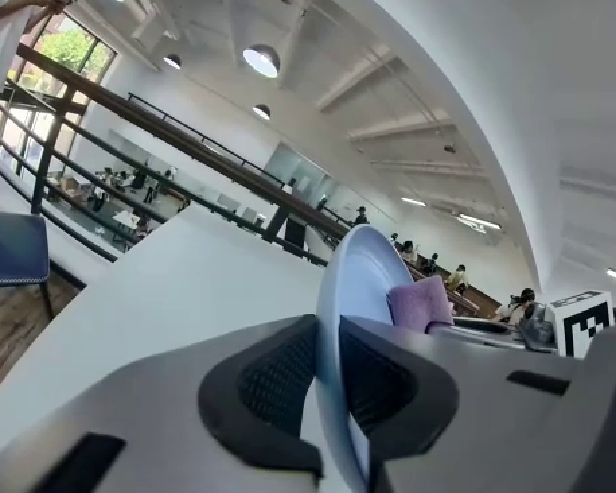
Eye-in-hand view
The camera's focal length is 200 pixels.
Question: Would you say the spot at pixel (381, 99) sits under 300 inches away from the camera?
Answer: yep

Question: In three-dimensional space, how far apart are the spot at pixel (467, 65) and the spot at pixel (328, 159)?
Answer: approximately 215.4 inches

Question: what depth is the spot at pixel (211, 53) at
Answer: approximately 156.2 inches

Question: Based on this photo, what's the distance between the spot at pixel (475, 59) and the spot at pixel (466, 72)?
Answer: approximately 9.5 inches

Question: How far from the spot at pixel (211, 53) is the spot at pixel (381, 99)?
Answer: approximately 197.2 inches

